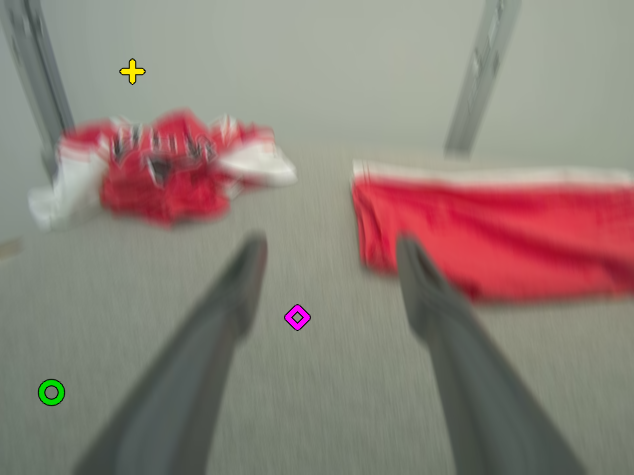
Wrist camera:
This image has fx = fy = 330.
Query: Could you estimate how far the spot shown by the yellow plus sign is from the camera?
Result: around 29.4 inches
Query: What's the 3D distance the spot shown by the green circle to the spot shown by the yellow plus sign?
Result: around 31.0 inches
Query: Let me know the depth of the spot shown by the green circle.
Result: around 7.6 inches
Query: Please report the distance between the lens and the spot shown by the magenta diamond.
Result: around 9.4 inches
